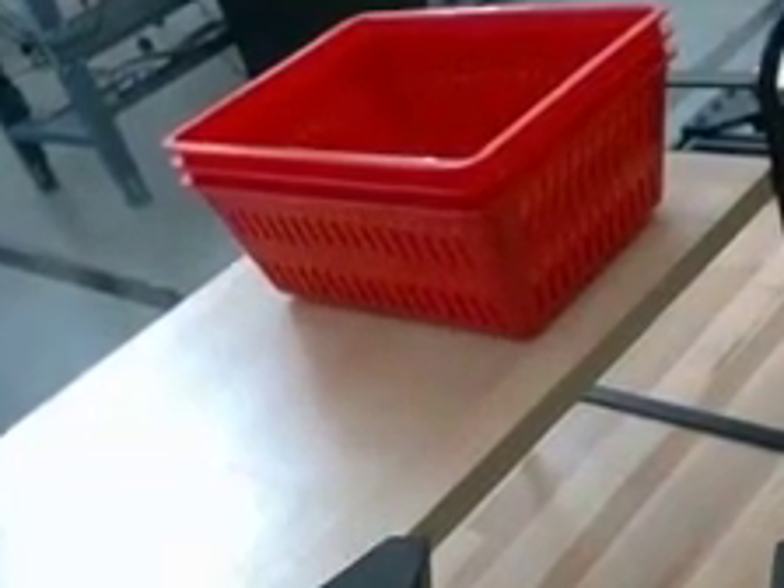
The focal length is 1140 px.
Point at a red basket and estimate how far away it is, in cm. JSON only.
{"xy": [428, 166], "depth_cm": 34.2}
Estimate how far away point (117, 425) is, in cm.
41.0
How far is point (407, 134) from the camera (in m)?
0.482
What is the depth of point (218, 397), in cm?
40.5
